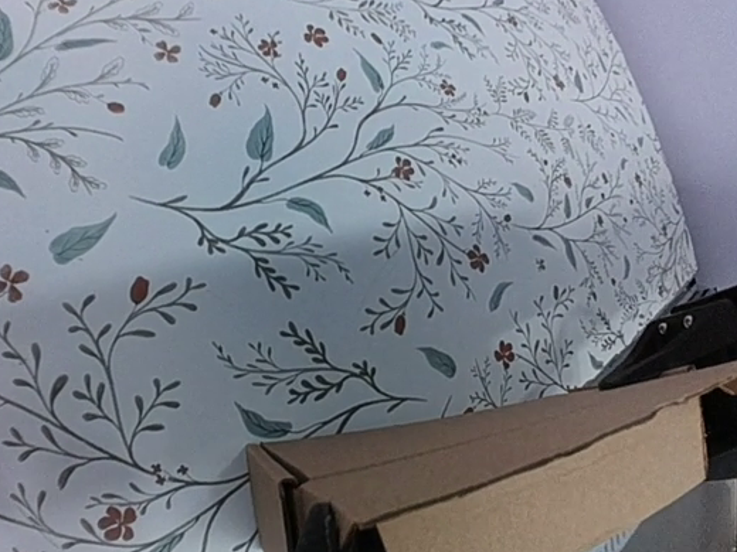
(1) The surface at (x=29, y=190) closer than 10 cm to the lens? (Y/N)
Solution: N
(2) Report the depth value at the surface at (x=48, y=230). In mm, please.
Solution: 164
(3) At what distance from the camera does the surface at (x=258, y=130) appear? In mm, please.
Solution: 228
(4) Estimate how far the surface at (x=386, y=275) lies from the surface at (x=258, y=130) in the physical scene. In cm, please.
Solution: 10.0
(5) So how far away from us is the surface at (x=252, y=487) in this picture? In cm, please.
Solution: 18.6
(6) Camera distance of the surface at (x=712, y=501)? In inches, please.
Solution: 20.2
